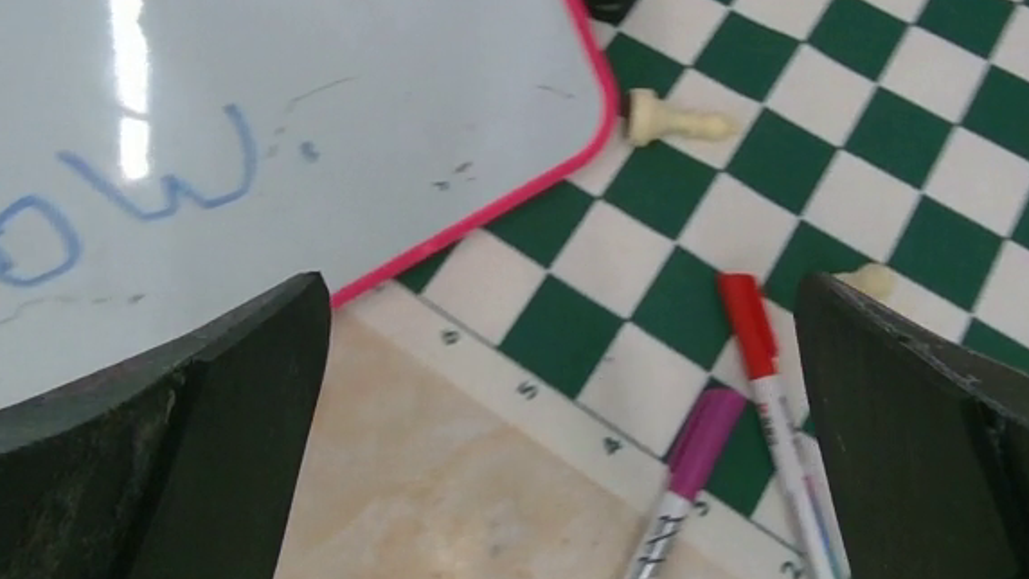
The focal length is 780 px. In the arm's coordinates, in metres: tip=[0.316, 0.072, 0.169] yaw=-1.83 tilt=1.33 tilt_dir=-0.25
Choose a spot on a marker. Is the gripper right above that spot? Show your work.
Marker: pixel (720, 407)
Spot straight below the gripper: (588, 425)
Error right in the picture ≈ 0.047 m
Error up in the picture ≈ 0.004 m
Picture right, in the arm's axes = (cos(yaw), sin(yaw)) = (cos(-1.83), sin(-1.83)) = (-0.256, -0.967)
Picture up, in the arm's axes = (-sin(yaw), cos(yaw)) = (0.967, -0.256)
Move = error right × picture right + error up × picture up = 0.047 × (-0.256, -0.967) + 0.004 × (0.967, -0.256) = (-0.008, -0.046) m
Target = tip + move = (0.316, 0.072) + (-0.008, -0.046) = (0.308, 0.026) m
Distance to move = √((-0.008)² + (-0.046)²) = 0.047 m
Lined up (within 0.02 m)? 0.047 ≥ 0.02, so no
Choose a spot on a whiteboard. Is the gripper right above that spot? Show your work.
Whiteboard: pixel (211, 60)
Spot straight below the gripper: (588, 425)
Error right in the picture ≈ -0.118 m
Error up in the picture ≈ 0.098 m
Picture right, in the arm's axes = (cos(yaw), sin(yaw)) = (cos(-1.83), sin(-1.83)) = (-0.256, -0.967)
Picture up, in the arm's axes = (-sin(yaw), cos(yaw)) = (0.967, -0.256)
Move = error right × picture right + error up × picture up = -0.118 × (-0.256, -0.967) + 0.098 × (0.967, -0.256) = (0.125, 0.089) m
Target = tip + move = (0.316, 0.072) + (0.125, 0.089) = (0.441, 0.161) m
Distance to move = √(0.125² + 0.089²) = 0.153 m
Lined up (within 0.02 m)? 0.153 ≥ 0.02, so no
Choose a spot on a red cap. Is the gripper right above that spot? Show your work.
Red cap: pixel (734, 285)
Spot straight below the gripper: (588, 425)
Error right in the picture ≈ 0.055 m
Error up in the picture ≈ 0.049 m
Picture right, in the arm's axes = (cos(yaw), sin(yaw)) = (cos(-1.83), sin(-1.83)) = (-0.256, -0.967)
Picture up, in the arm's axes = (-sin(yaw), cos(yaw)) = (0.967, -0.256)
Move = error right × picture right + error up × picture up = 0.055 × (-0.256, -0.967) + 0.049 × (0.967, -0.256) = (0.033, -0.066) m
Target = tip + move = (0.316, 0.072) + (0.033, -0.066) = (0.349, 0.006) m
Distance to move = √(0.033² + (-0.066)²) = 0.074 m
Lined up (within 0.02 m)? 0.074 ≥ 0.02, so no
